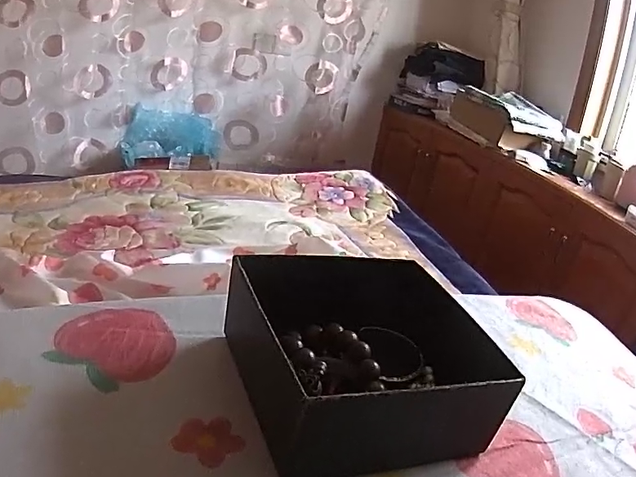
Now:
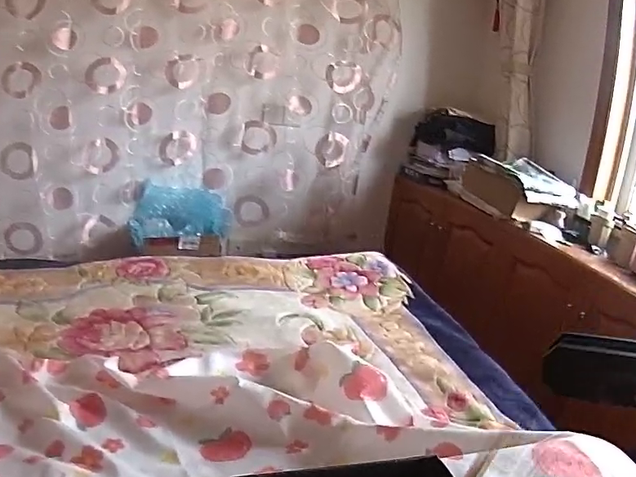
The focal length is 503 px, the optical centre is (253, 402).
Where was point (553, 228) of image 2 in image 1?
[538, 158]
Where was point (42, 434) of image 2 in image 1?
hidden
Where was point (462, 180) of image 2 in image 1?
[450, 110]
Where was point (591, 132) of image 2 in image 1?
[580, 72]
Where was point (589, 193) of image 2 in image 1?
[576, 128]
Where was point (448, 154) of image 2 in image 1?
[437, 86]
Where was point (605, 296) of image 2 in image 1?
[587, 222]
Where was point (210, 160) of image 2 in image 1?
[200, 86]
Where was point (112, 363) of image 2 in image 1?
[108, 255]
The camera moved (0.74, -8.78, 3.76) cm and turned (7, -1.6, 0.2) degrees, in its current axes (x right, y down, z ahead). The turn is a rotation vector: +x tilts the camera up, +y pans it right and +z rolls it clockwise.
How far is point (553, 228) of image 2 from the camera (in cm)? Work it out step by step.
Match in image 1: (538, 158)
Lens distortion: too large to triangulate
Depth by eye ≈ 145.9 cm
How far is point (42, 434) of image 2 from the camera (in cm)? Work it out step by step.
Match in image 1: hidden, so can't triangulate
Depth by eye ≈ 71.6 cm
